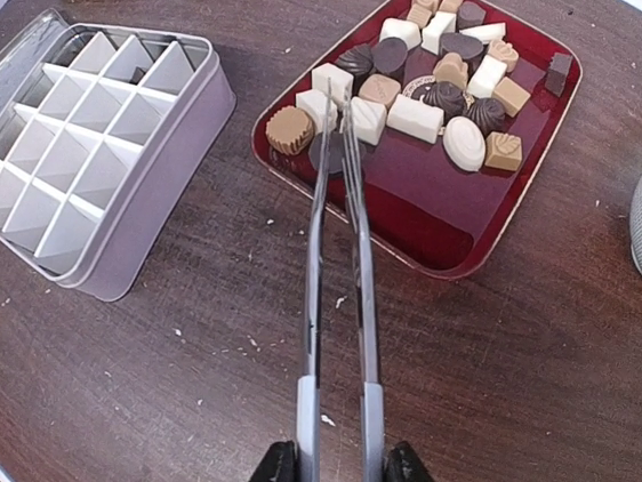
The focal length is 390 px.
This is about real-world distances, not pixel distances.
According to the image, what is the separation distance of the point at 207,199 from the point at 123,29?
15.8 cm

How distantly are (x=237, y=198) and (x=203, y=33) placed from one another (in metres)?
0.180

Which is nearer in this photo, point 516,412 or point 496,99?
point 516,412

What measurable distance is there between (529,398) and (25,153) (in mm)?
393

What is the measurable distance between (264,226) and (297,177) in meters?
0.038

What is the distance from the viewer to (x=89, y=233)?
0.762 feet

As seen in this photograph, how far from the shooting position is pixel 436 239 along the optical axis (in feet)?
0.750

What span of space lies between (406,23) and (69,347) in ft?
1.147

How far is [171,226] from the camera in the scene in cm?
24.9

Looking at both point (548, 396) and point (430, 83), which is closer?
point (548, 396)

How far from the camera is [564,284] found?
21.2 cm

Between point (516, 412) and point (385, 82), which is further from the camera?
point (385, 82)

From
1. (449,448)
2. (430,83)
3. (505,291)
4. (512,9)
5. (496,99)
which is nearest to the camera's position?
(449,448)

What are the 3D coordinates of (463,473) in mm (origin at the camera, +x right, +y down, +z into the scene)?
(81, 133, 184)

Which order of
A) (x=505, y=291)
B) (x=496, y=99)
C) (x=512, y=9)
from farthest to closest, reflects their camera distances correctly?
1. (x=512, y=9)
2. (x=496, y=99)
3. (x=505, y=291)

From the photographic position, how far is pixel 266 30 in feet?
0.993

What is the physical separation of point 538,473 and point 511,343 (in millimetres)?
85

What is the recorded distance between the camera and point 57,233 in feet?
0.675

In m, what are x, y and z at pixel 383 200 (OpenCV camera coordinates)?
(0.039, -0.025, 0.240)

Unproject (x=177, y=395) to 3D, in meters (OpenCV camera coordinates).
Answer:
(-0.088, 0.094, 0.213)

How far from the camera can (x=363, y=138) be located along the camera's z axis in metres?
0.249

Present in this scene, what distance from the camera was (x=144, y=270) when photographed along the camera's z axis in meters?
0.241

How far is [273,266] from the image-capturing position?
0.234m
